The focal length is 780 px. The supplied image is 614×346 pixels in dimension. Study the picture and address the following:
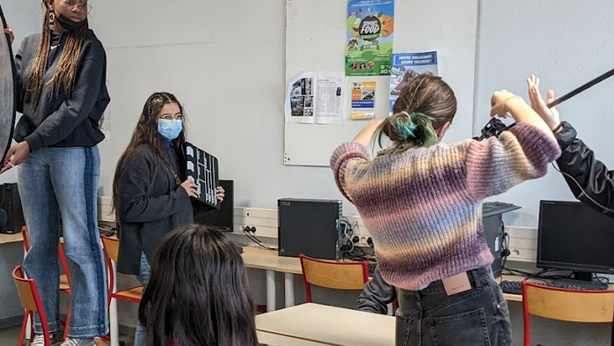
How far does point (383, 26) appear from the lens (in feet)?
14.3

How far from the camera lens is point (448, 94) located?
7.04ft

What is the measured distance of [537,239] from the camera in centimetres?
382

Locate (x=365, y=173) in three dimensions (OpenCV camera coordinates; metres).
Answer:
(0.16, 0.00, 2.12)

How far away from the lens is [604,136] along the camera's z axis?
375 centimetres

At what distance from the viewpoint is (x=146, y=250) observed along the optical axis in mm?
3633

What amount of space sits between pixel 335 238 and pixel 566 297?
1.42 metres

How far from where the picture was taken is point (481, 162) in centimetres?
189

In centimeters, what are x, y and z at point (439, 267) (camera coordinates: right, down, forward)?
(35, 25, 203)

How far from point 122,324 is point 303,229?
1935mm

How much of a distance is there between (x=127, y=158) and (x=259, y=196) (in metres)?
1.46

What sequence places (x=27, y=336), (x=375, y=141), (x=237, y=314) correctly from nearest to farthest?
1. (x=237, y=314)
2. (x=375, y=141)
3. (x=27, y=336)

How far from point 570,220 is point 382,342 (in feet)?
5.18

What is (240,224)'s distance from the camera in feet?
16.5

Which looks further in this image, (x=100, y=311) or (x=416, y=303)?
(x=100, y=311)

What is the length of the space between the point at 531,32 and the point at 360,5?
38.7 inches

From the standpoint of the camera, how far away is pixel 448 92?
2.16 meters

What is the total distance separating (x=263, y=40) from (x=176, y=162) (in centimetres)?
139

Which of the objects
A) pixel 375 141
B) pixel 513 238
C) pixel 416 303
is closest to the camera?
pixel 416 303

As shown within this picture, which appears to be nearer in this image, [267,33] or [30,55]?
[30,55]

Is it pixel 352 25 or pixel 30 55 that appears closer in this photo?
pixel 30 55

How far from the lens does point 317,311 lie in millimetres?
2986

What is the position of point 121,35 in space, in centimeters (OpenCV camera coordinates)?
(-131, -97, 555)
